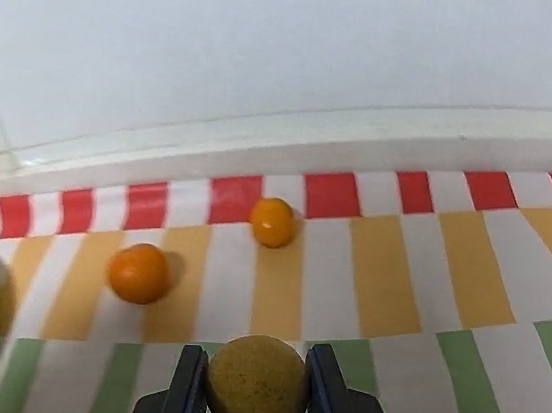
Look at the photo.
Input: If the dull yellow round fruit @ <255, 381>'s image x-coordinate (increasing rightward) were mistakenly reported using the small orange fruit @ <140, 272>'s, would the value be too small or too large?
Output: too small
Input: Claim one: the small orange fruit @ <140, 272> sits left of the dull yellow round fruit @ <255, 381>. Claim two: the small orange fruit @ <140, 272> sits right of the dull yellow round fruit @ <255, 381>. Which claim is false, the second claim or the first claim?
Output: the second claim
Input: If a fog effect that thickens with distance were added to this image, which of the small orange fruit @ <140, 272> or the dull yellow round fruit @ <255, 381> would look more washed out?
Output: the small orange fruit
